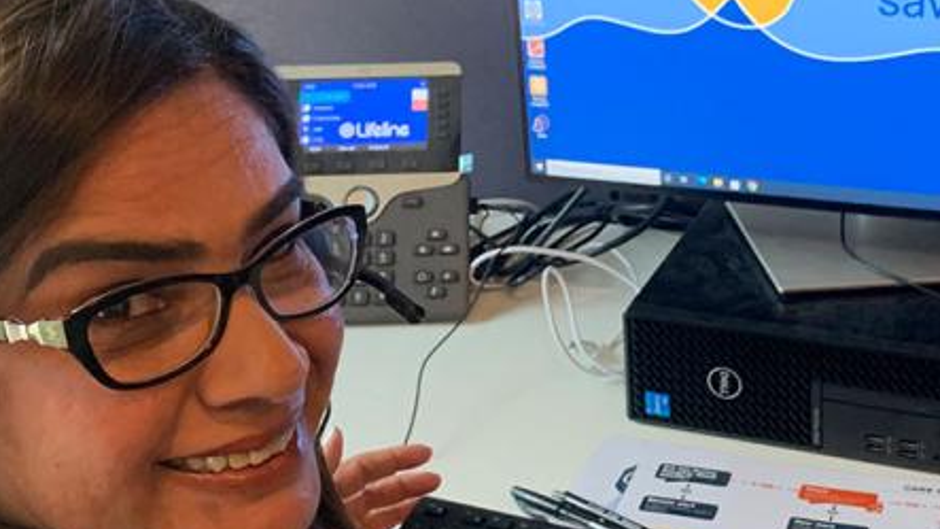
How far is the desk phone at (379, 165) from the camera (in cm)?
148.9
